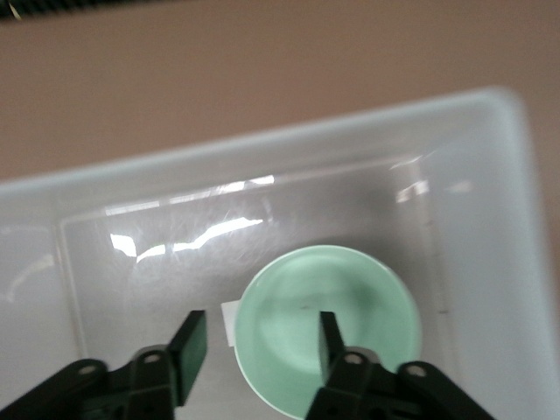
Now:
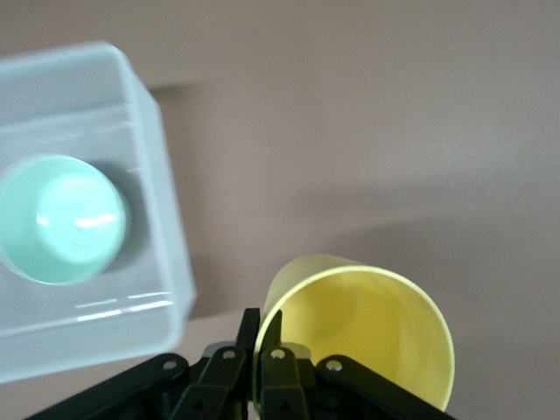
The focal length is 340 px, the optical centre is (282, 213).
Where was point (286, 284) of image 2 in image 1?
moved
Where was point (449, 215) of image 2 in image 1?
out of view
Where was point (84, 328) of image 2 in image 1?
out of view
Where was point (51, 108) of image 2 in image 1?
[292, 165]
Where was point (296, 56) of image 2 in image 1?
out of view
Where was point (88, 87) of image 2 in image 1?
[372, 142]
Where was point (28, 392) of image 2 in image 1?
out of view
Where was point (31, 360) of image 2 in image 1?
out of view
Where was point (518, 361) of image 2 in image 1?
out of view
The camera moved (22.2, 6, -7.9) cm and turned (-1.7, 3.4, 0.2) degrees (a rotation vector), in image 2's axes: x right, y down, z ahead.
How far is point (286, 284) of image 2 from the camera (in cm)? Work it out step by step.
In image 1: it moved, so can't triangulate
Depth by eye ≈ 15.3 cm
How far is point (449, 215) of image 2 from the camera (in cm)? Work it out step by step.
In image 1: out of view, so can't triangulate
Depth by eye ≈ 36.6 cm
